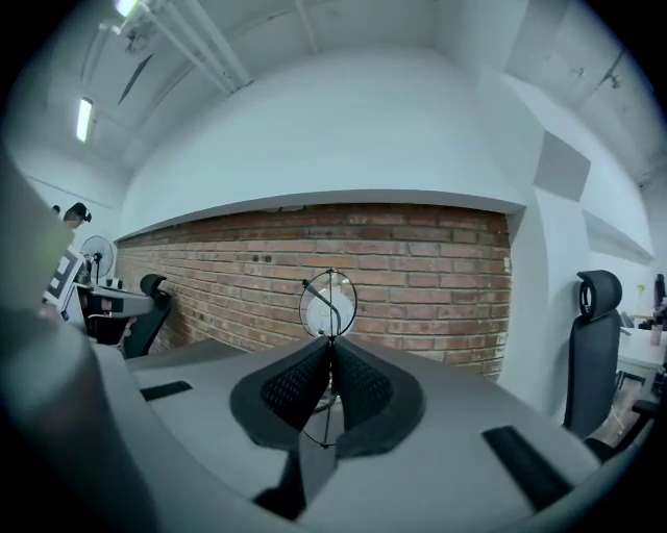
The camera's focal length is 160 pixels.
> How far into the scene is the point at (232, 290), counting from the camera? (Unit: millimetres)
about 692mm
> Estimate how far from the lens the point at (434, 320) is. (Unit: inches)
about 19.7in
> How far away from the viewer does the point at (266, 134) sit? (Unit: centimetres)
about 60.6cm
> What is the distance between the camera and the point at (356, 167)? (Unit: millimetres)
about 482mm
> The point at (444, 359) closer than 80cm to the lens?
yes
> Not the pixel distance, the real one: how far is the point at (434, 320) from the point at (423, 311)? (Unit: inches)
about 2.1in
